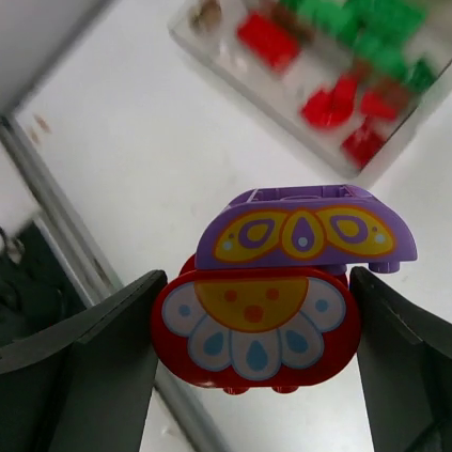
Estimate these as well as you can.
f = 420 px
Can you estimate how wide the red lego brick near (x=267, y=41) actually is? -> 33 mm, roughly.
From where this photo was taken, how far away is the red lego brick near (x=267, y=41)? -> Its depth is about 409 mm.
